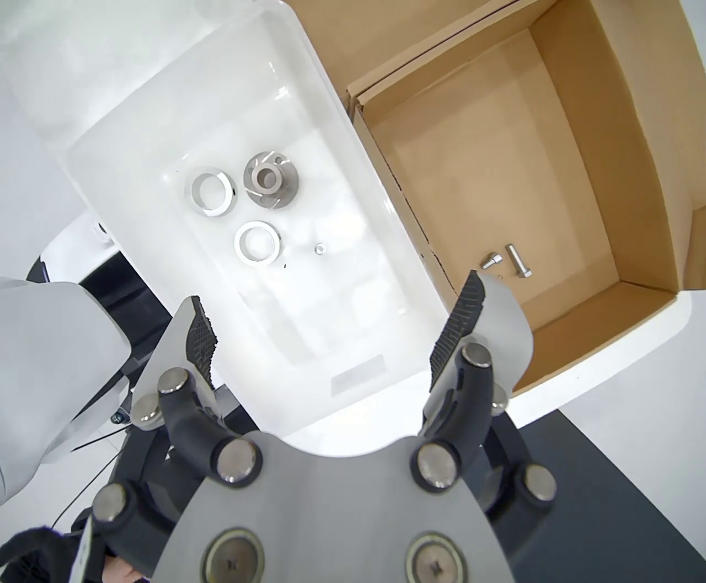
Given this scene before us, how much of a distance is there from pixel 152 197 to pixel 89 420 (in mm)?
301

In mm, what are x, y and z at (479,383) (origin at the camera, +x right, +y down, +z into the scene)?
(40, 28, 73)

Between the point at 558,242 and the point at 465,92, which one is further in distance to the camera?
the point at 558,242

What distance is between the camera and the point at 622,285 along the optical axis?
29.4 centimetres

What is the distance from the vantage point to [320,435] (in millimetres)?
376

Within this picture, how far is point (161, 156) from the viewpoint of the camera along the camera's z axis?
0.876 feet

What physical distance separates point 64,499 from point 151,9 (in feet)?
7.69

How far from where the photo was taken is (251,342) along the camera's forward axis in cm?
32.9

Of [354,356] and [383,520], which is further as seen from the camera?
[354,356]

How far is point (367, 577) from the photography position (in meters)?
0.04

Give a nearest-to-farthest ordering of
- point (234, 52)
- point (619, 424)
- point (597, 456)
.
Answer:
point (234, 52)
point (597, 456)
point (619, 424)

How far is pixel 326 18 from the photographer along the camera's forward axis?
0.23 metres

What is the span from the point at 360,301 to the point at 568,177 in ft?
0.89

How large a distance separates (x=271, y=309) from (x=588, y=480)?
3.347 feet

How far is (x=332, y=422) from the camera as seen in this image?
368 millimetres

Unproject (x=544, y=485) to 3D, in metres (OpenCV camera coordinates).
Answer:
(0.052, 0.050, 0.061)

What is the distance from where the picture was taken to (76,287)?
0.36m

